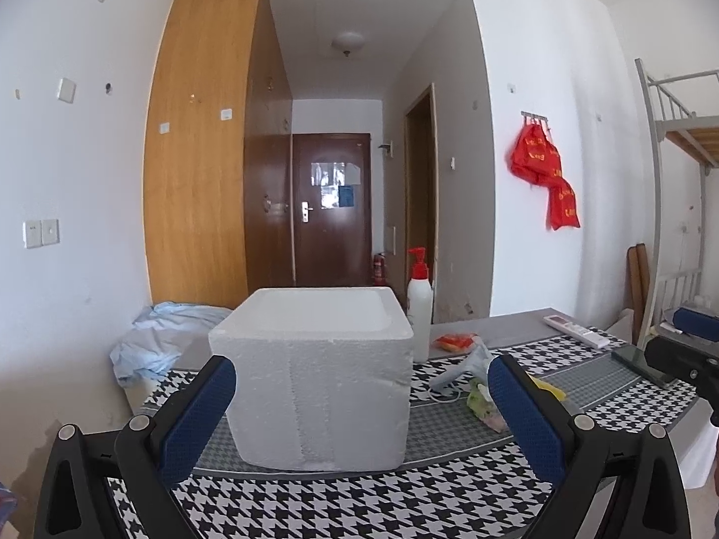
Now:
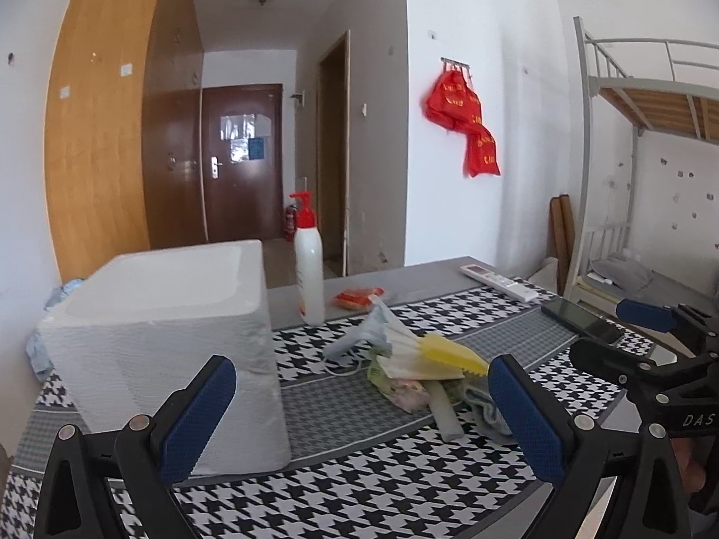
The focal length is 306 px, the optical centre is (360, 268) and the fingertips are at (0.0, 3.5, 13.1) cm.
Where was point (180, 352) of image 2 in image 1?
[350, 365]
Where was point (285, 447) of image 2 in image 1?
[403, 449]
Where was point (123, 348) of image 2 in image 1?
[300, 359]
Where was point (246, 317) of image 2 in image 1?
[406, 341]
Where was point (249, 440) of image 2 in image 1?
[379, 438]
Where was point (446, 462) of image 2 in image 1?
[525, 470]
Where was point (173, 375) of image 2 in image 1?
[338, 383]
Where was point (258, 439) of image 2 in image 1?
[390, 437]
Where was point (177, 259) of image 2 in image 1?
[323, 295]
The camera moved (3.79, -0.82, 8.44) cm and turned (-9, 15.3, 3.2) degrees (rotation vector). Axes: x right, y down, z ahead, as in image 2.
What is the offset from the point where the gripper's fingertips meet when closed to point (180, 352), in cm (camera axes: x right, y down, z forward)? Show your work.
Same point in image 1: (350, 365)
Lens distortion: too large to triangulate
Estimated depth: about 15.6 cm
Right of the camera: about -10.8 cm
Down from the camera: about 5.0 cm
From the fingertips = (right, down, depth) - fingertips = (-10.8, 5.0, 15.6) - (0.0, 3.5, 13.1) = (-10.8, 1.5, 2.5) cm
If I closed now, would that point be between the fingertips? no
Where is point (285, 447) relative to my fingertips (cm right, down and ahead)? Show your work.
Same point in image 1: (403, 449)
Lens distortion: large, but it mostly cancels out here
Without the rotation = (403, 449) rotated by (9, -15.3, -3.2) degrees = (329, 388)
Disparity in y = 388 - 447 = -59 px
Pixels from centre = 388 - 268 = 120 px
Depth = (focal length * move down - pixels from centre * move ahead) / disparity = (306 * (-0.82) - 120 * 8.44) / (-59) = (-250.92 - 1012.8) / (-59) = -1263.72 / (-59) = 21.4 cm
Right of the camera: about -6.2 cm
Down from the camera: about 14.6 cm
From the fingertips = (right, down, depth) - fingertips = (-6.2, 14.6, 21.4) - (0.0, 3.5, 13.1) = (-6.2, 11.1, 8.3) cm
If I closed now, would that point be between the fingertips? no
